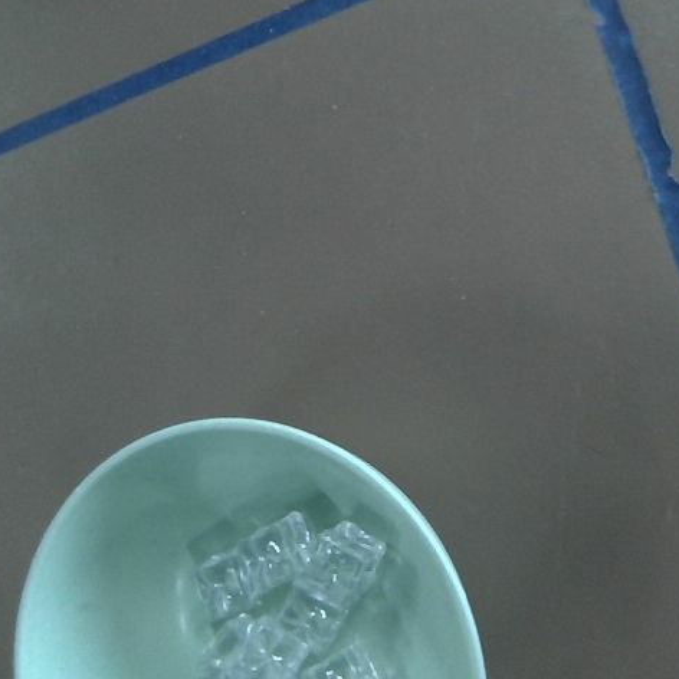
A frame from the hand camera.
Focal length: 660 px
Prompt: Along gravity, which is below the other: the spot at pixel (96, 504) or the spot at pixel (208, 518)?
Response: It's the spot at pixel (208, 518).

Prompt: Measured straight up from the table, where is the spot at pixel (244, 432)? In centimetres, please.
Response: It's 5.4 cm up.

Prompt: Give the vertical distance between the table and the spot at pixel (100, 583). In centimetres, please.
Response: Its height is 3.6 cm.

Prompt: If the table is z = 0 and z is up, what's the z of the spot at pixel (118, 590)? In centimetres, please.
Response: It's 3.0 cm up.

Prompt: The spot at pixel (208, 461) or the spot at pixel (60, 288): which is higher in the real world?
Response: It's the spot at pixel (208, 461).

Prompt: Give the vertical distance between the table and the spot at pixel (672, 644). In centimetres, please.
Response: It's 0.0 cm up.

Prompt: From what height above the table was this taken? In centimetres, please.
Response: It's 22.4 cm up.

